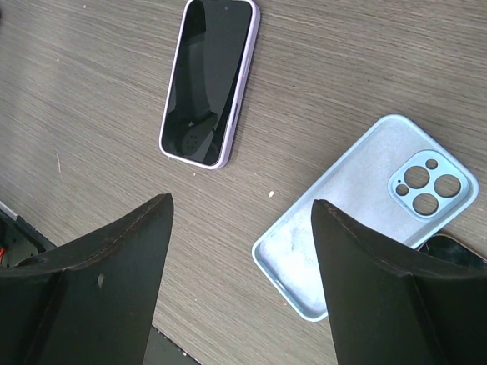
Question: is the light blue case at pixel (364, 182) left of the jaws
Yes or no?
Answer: No

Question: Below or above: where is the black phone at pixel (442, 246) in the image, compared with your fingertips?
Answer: Below

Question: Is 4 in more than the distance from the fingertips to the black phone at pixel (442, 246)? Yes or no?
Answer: No

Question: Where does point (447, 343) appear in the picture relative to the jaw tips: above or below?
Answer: Below

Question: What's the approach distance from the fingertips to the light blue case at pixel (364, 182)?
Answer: 67 mm

